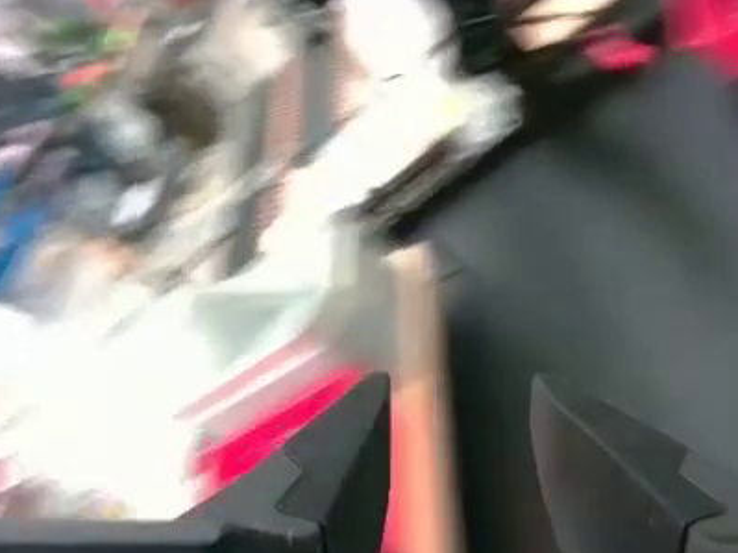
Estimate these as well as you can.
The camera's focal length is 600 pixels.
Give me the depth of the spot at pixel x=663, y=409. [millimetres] 295 mm.
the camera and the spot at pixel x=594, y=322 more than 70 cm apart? no
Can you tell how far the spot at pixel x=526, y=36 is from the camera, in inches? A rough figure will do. Depth: 19 in.
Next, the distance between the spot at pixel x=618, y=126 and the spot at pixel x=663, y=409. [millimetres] About 208 mm apart.
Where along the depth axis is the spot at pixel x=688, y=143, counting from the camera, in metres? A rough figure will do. 0.36 m or so.
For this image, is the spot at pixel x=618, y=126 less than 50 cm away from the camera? yes
